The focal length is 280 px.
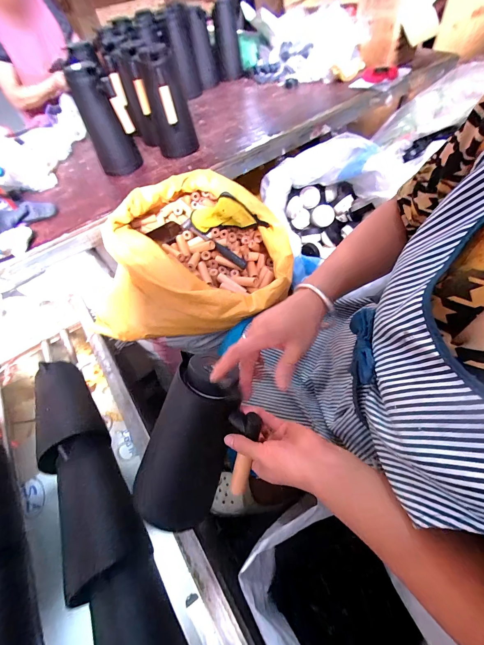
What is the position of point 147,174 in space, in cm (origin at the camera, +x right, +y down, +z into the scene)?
(-28.8, -45.1, 84.1)

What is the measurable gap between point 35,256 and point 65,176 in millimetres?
391

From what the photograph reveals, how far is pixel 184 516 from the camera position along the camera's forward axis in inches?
16.77

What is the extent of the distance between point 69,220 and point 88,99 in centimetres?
31.1

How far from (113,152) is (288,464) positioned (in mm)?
982

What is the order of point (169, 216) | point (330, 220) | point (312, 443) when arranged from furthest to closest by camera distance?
point (330, 220), point (169, 216), point (312, 443)

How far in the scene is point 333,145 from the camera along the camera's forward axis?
79.1 cm

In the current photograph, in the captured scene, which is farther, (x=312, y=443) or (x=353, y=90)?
(x=353, y=90)

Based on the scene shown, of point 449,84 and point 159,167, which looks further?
point 449,84

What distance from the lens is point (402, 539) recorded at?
0.853 ft

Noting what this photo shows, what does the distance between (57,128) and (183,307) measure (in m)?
1.130

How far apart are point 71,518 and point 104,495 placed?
0.062 metres

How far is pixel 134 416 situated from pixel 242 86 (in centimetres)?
123.5

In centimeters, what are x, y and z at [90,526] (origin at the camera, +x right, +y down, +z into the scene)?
(-27.5, 36.9, 50.0)

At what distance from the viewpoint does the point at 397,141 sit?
108.7 cm

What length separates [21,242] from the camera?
0.685 meters

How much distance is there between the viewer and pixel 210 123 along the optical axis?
3.215ft

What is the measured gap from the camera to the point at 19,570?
0.532m

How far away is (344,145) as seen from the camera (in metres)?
0.785

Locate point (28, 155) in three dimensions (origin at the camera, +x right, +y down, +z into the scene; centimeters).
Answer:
(-82.9, -65.0, 107.0)

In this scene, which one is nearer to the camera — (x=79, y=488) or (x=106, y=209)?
(x=79, y=488)

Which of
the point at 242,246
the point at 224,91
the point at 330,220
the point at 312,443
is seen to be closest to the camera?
the point at 312,443

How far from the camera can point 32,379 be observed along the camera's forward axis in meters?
0.901
